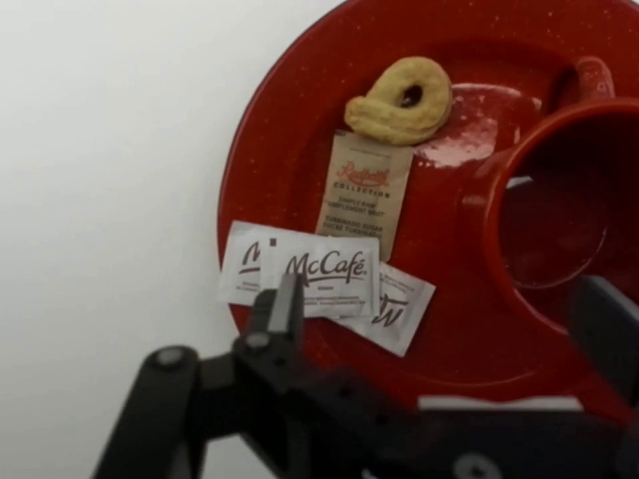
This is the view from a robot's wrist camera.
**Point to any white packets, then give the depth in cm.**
<331, 276>, 25.7 centimetres

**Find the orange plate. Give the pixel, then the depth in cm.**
<275, 154>, 25.3 centimetres

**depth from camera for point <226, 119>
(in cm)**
27.1

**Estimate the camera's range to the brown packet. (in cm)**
26.0

